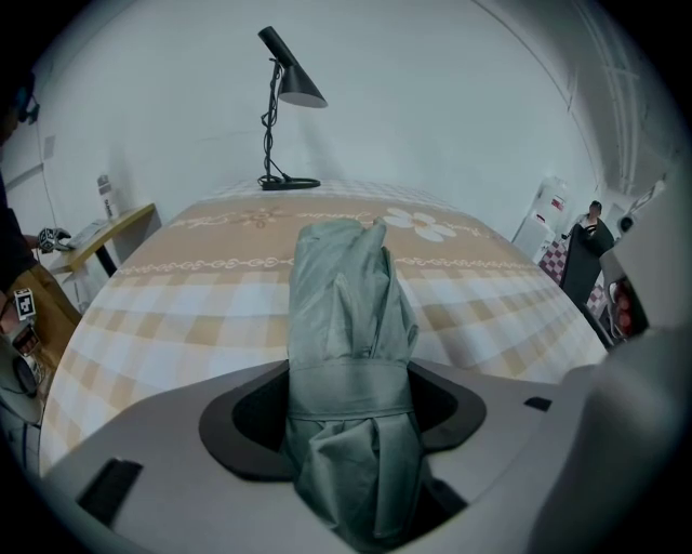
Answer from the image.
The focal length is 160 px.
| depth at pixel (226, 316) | 12.6 centimetres |
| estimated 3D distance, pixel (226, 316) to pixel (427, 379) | 16.1 centimetres |
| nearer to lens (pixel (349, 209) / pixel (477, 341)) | pixel (477, 341) |
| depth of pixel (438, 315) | 15.5 centimetres |
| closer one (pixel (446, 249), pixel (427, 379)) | pixel (427, 379) |
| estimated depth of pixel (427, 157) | 70.4 centimetres |
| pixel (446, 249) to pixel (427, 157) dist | 77.3 centimetres |
